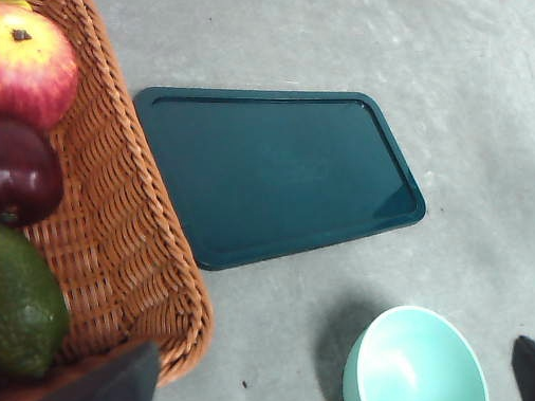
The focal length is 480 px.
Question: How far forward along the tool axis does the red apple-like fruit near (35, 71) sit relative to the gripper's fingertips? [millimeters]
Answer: 186 mm

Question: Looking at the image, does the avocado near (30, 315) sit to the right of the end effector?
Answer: No

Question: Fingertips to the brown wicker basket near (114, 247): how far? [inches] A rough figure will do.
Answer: 9 in

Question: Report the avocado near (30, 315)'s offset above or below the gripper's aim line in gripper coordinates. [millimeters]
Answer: 51 mm down

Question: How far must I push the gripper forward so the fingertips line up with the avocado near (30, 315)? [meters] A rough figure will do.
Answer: 0.11 m

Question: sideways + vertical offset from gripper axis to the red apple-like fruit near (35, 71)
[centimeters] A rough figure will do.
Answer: 17 cm left, then 6 cm up

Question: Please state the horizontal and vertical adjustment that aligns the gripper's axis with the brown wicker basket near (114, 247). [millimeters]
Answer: 143 mm left, then 42 mm down

